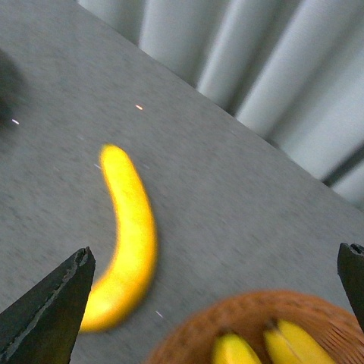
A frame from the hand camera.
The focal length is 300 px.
From the camera's perspective on the wrist, up or down to point at the banana basket at (243, 311)? Answer: Head down to aim at the banana basket at (243, 311).
How far does the arm still need to advance before the fingertips are even with the banana basket at (243, 311)? Answer: 7.2 cm forward.
Relative to the gripper, how far over to the left or right is the banana basket at (243, 311)? Answer: Approximately 3.7 cm right.
